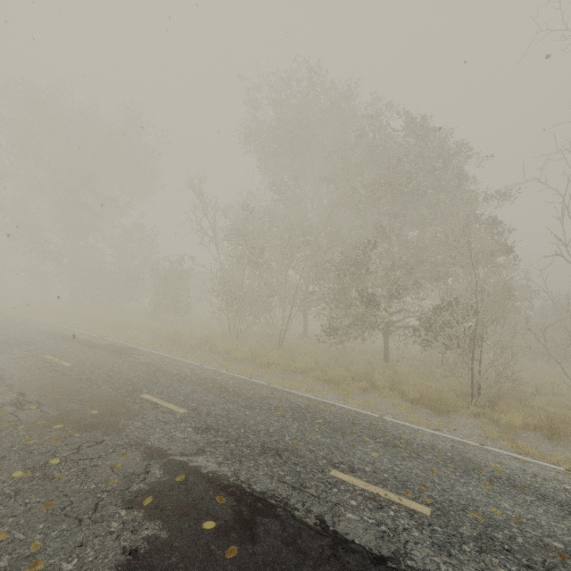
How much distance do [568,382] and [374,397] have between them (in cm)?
1362

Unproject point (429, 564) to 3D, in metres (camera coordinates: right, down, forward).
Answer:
(1.65, 3.19, 3.26)

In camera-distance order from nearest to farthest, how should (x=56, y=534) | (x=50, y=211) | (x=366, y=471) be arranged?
1. (x=56, y=534)
2. (x=366, y=471)
3. (x=50, y=211)

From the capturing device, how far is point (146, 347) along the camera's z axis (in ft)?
44.2

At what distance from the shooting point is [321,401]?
28.1ft

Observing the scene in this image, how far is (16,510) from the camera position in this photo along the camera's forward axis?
3457 mm

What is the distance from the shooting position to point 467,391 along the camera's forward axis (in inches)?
470

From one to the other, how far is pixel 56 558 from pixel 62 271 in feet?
109

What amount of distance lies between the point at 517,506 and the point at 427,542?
6.87ft

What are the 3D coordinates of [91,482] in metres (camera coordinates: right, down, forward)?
(-2.73, 2.77, 4.02)

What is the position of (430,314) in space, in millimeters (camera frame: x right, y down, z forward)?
(6498, 1300, 12797)

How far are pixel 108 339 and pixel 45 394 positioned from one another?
25.6ft

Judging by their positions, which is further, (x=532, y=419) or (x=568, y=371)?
(x=568, y=371)

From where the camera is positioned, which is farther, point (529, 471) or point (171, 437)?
point (529, 471)

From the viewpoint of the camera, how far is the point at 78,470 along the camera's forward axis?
4227 millimetres

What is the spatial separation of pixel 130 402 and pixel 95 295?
24.3m

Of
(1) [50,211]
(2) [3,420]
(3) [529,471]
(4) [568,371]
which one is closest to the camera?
(2) [3,420]

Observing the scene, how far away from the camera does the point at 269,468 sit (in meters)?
4.71

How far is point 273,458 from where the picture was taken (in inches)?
198

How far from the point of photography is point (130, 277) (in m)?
25.8

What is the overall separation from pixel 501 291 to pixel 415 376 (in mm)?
5437

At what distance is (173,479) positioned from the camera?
4227 millimetres

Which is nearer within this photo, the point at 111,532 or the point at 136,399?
the point at 111,532
